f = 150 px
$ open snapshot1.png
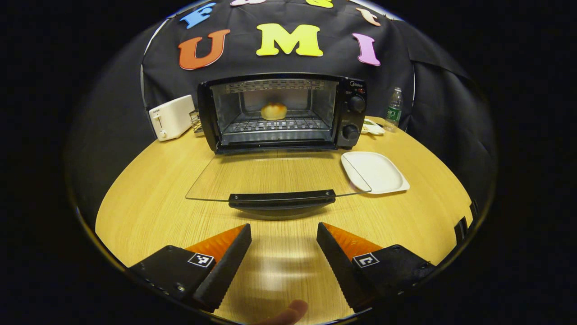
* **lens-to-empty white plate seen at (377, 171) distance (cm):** 25.7
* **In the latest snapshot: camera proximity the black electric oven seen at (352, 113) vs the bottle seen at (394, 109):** black electric oven
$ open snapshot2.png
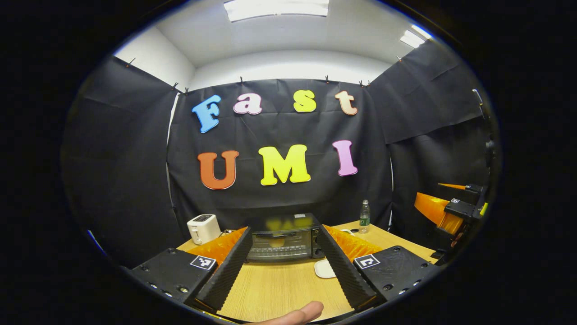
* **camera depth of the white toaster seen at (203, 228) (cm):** 56.3
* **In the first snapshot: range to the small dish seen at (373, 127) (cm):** 43.3
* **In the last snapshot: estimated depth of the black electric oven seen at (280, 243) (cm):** 49.8
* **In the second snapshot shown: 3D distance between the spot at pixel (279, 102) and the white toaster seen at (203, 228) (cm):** 107.5
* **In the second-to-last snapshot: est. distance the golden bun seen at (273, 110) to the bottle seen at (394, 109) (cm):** 44.8
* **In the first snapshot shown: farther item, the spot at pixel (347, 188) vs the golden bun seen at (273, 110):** golden bun seen at (273, 110)
